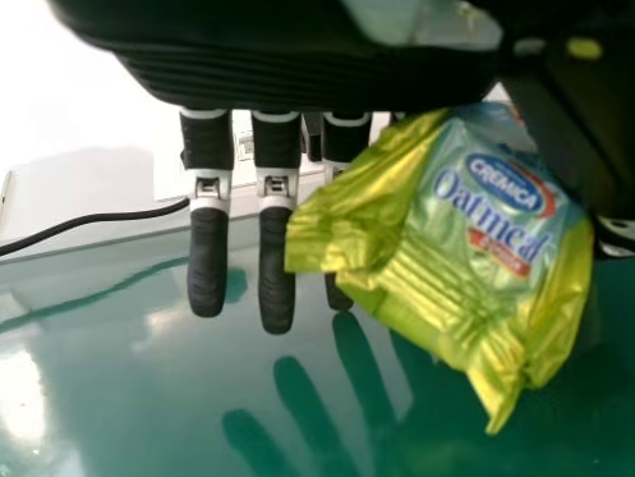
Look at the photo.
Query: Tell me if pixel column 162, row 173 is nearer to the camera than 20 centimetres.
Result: no
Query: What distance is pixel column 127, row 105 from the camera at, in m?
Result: Pixel column 127, row 105 sits about 0.464 metres away.
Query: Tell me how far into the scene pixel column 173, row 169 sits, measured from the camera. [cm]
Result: The depth is 42.8 centimetres.
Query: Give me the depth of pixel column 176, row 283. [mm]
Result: The depth is 315 millimetres.
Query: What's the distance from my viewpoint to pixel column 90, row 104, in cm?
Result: That's 46.2 centimetres.
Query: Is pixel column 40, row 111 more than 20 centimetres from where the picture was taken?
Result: yes
